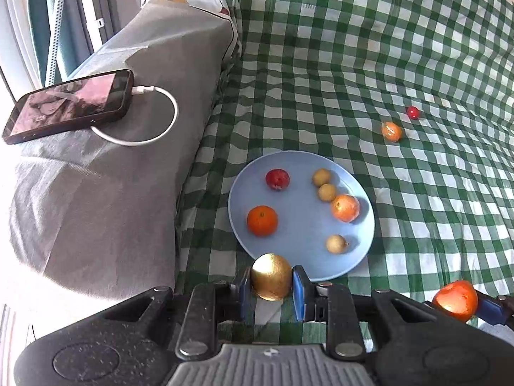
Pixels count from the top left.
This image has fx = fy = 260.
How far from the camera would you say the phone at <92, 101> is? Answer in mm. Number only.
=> 192
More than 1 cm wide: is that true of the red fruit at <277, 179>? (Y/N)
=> Y
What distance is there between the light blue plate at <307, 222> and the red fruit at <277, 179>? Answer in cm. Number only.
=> 6.9
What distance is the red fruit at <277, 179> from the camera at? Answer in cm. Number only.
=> 35.0
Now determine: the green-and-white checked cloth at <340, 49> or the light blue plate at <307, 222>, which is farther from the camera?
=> green-and-white checked cloth
